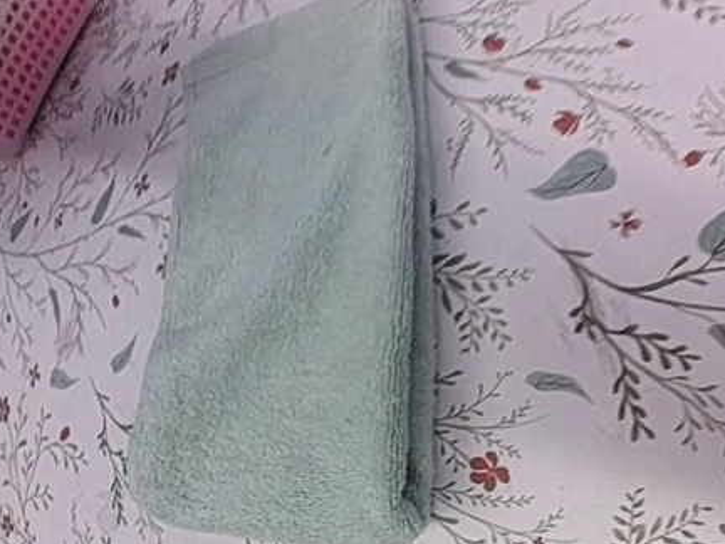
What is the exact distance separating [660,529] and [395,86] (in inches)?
7.85

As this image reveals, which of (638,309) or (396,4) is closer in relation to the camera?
(638,309)

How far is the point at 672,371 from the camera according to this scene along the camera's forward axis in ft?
0.56

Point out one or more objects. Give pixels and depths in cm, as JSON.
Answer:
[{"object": "white lattice basket", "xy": [19, 42], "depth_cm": 36.7}]

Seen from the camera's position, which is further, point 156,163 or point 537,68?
point 156,163

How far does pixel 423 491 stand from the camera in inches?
7.42

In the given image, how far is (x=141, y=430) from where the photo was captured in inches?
9.61

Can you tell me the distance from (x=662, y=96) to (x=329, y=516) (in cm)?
20.2

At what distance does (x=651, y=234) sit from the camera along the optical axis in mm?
186

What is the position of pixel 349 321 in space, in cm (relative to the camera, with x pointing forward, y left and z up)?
(21.0, 0.5, -1.8)

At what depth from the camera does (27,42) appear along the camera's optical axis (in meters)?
0.37

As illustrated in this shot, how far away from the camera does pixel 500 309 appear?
0.670 feet

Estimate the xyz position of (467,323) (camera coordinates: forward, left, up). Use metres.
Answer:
(0.209, -0.039, -0.019)

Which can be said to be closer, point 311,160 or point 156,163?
point 311,160

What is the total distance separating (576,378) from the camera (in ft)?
0.61

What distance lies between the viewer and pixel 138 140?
0.34m

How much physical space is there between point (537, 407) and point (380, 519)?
67 mm

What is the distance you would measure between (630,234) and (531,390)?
6.7 cm
